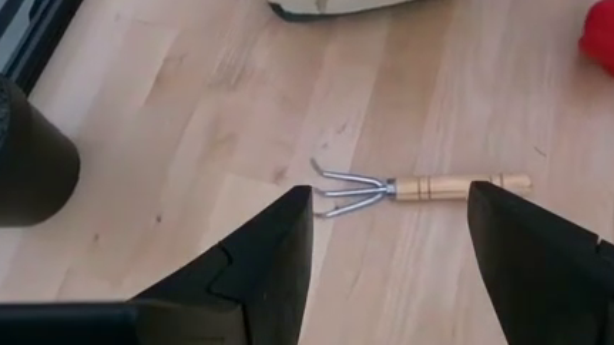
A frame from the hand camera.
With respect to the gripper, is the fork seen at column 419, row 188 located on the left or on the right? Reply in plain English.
To reach the fork seen at column 419, row 188, the hand has to go right.
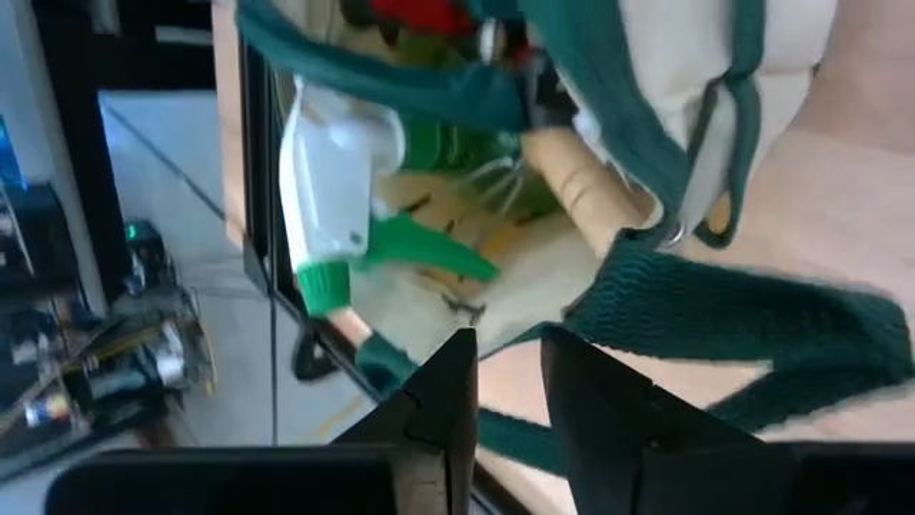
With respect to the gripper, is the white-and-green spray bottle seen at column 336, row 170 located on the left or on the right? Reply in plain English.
To reach the white-and-green spray bottle seen at column 336, row 170, the hand has to go left.
